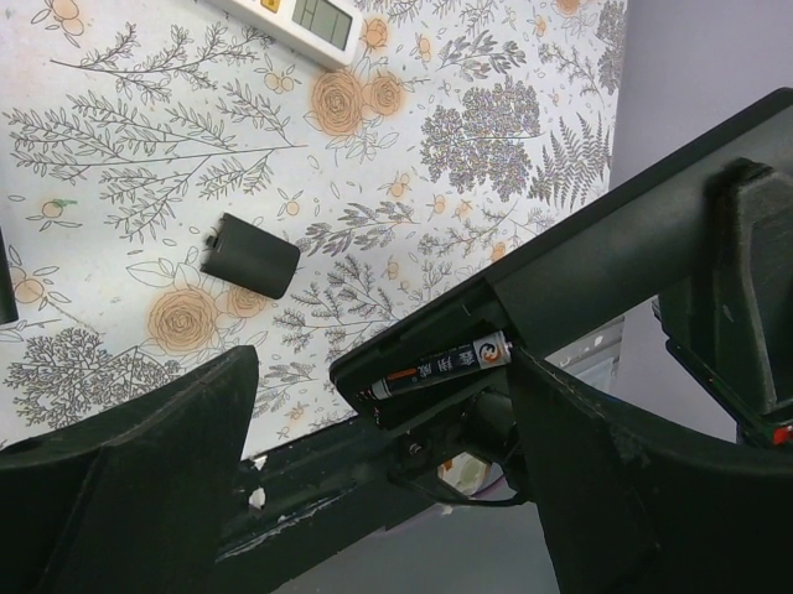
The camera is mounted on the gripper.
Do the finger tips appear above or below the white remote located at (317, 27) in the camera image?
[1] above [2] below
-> [2] below
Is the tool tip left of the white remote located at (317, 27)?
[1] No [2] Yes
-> [1] No
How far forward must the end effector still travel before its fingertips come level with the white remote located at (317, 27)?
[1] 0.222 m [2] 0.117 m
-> [1] 0.222 m
